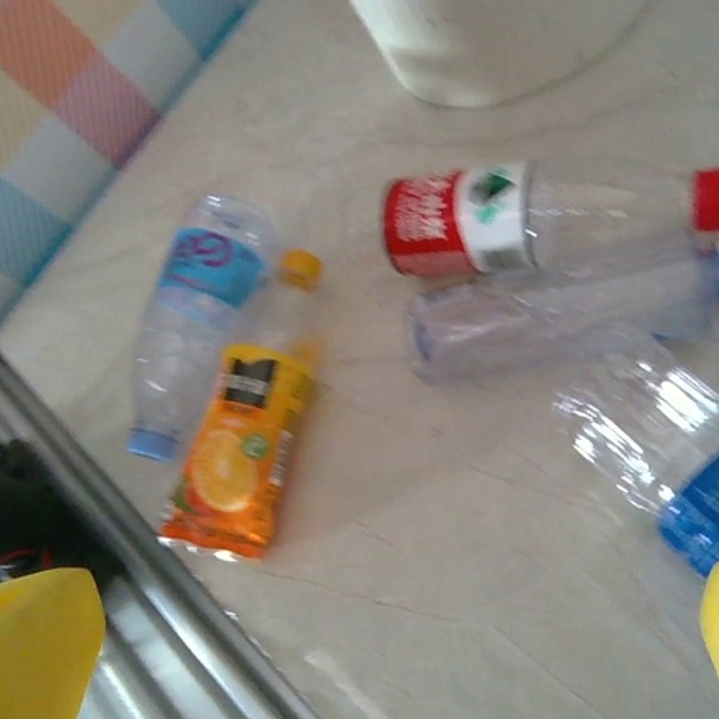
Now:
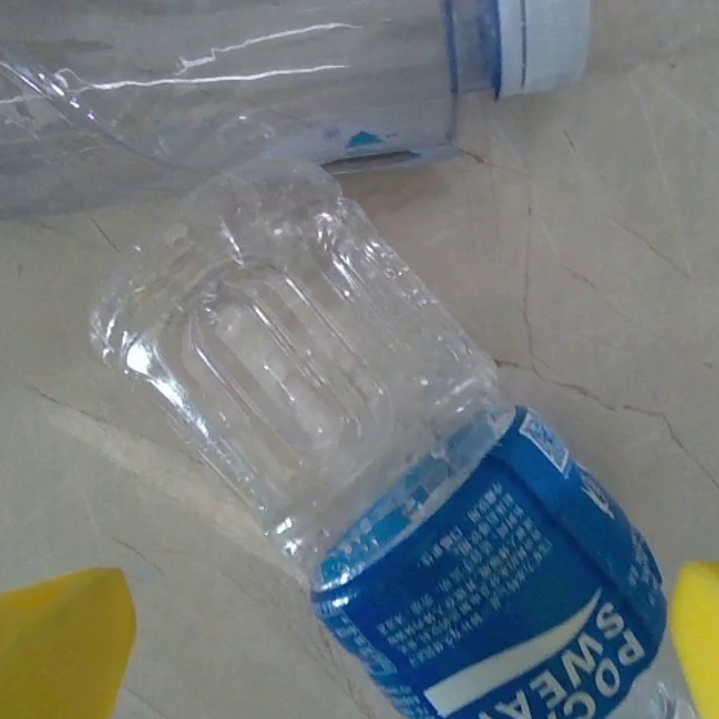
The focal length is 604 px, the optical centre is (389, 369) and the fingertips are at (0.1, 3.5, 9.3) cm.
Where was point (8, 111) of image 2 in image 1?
[519, 323]
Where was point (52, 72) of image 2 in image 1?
[538, 307]
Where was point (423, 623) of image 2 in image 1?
out of view
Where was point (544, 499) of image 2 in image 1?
out of view
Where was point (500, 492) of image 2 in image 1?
out of view
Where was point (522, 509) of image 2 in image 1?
out of view
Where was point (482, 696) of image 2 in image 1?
out of view
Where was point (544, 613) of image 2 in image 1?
out of view
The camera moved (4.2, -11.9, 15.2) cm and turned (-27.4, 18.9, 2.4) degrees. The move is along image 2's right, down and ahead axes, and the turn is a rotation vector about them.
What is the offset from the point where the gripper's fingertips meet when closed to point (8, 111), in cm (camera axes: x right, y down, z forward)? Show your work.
Match in image 1: (519, 323)
Lens distortion: small
Without the rotation = (519, 323) rotated by (27.4, -18.9, -2.4) degrees = (309, -6)
Shift in x = 309 − 8 = 301 px
Pixels from centre = 309 − 389 = -80 px
Depth = (focal length × move right − pixels from centre × move ahead) ÷ shift = (604 × 4.2 − (-80) × 15.2) ÷ 301 = (2536.8 − (-1216)) ÷ 301 = 3752.8 ÷ 301 = 12.5 cm
Right of the camera = (x − centre x) × depth ÷ focal length = (8 − 389) × 12.5 ÷ 604 = -7.9 cm
Down from the camera = (y − centre y) × depth ÷ focal length = (111 − 369) × 12.5 ÷ 604 = -5.3 cm
Offset = (right, down, depth) − fingertips = (-7.9, -5.3, 12.5) − (0.1, 3.5, 9.3) = (-8.0, -8.8, 3.2) cm
Between the fingers? no
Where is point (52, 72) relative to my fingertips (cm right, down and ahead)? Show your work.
Match in image 1: (538, 307)
Lens distortion: small
Without the rotation = (538, 307) rotated by (27.4, -18.9, -2.4) degrees = (330, -26)
Shift in x = 330 − 52 = 278 px
Pixels from centre = 330 − 389 = -59 px
Depth = (focal length × move right − pixels from centre × move ahead) ÷ shift = (604 × 4.2 − (-59) × 15.2) ÷ 278 = (2536.8 − (-896.8)) ÷ 278 = 3433.6 ÷ 278 = 12.4 cm
Right of the camera = (x − centre x) × depth ÷ focal length = (52 − 389) × 12.4 ÷ 604 = -6.9 cm
Down from the camera = (y − centre y) × depth ÷ focal length = (72 − 369) × 12.4 ÷ 604 = -6.1 cm
Offset = (right, down, depth) − fingertips = (-6.9, -6.1, 12.4) − (0.1, 3.5, 9.3) = (-7.0, -9.6, 3.1) cm
Between the fingers? no
